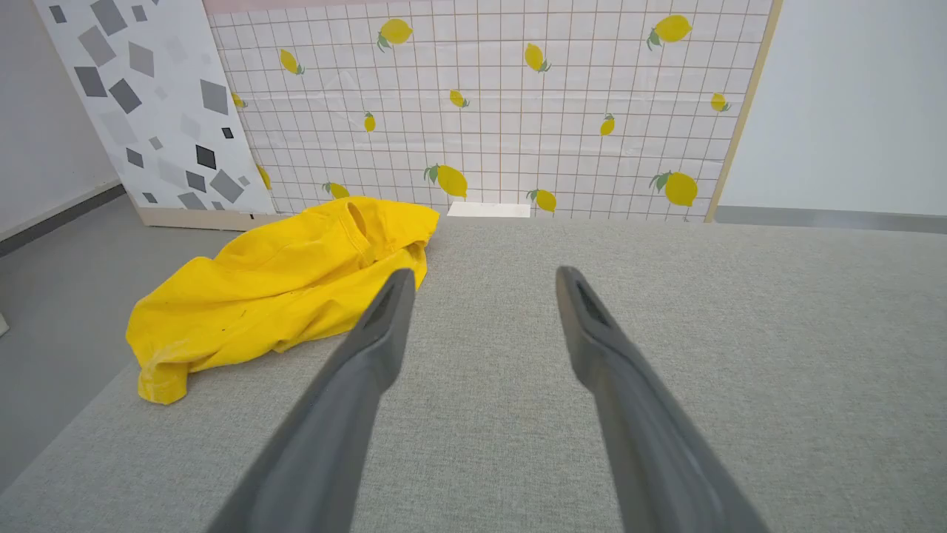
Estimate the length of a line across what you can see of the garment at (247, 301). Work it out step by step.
True size ≈ 28.4 cm
Opposite edges: (132, 348), (436, 224)
Apparent size = √((436 − 132)² + (348 − 224)²) = 328 px
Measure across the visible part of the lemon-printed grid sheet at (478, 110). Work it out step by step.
True size ≈ 121.1 cm
Opposite edges: (240, 110), (740, 110)
Apparent size = 740 − 240 = 500 px
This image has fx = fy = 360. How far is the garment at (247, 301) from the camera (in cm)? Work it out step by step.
Depth = focal length × true size ÷ apparent size = 360 × 28.4 ÷ 328 = 31.2 cm
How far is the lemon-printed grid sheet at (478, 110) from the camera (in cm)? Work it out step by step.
Depth = focal length × true size ÷ apparent size = 360 × 121.1 ÷ 500 = 87.2 cm
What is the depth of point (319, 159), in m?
0.985
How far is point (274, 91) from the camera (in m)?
0.896
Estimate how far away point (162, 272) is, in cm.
100.5
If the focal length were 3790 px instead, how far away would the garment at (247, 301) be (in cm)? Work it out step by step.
Depth = focal length × true size ÷ apparent size = 3790 × 28.4 ÷ 328 = 328.2 cm
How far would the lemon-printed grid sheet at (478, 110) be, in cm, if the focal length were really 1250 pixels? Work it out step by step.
Depth = focal length × true size ÷ apparent size = 1250 × 121.1 ÷ 500 = 302.8 cm
